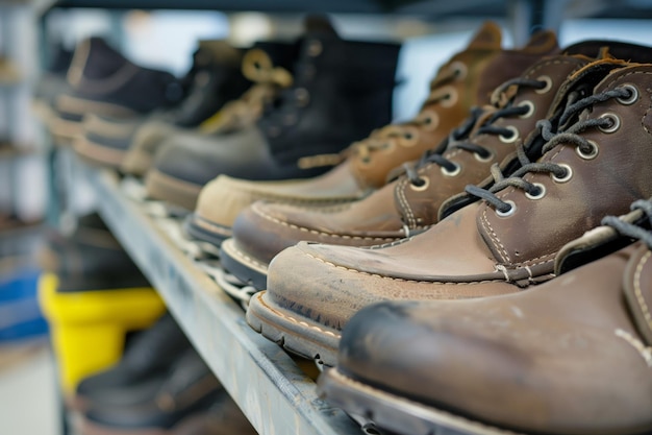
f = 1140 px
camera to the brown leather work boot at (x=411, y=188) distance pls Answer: Maybe 74.6cm.
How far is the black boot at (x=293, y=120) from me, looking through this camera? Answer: Roughly 99.2cm.
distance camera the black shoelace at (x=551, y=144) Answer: 65.9cm from the camera.
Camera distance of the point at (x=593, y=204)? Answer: Looks like 63.6cm.
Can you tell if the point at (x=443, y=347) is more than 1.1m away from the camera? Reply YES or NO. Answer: NO
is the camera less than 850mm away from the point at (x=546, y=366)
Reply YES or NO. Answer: YES
